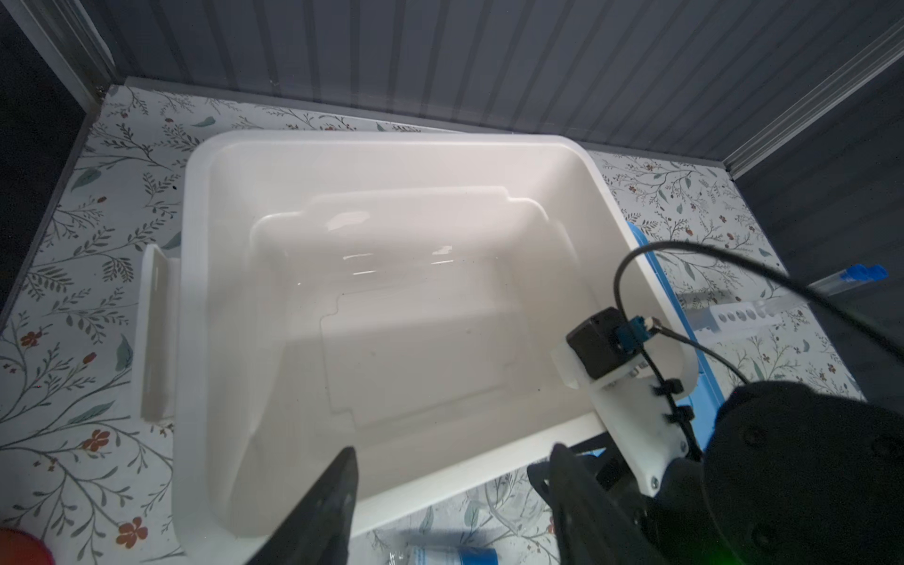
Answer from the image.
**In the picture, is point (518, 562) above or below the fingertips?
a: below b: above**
a

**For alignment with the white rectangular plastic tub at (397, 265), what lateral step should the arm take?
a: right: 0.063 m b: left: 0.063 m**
b

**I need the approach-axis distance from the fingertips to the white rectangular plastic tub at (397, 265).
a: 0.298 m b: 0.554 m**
a

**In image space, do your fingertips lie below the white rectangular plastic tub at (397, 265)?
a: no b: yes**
b

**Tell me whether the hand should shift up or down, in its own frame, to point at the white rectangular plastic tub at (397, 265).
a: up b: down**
b

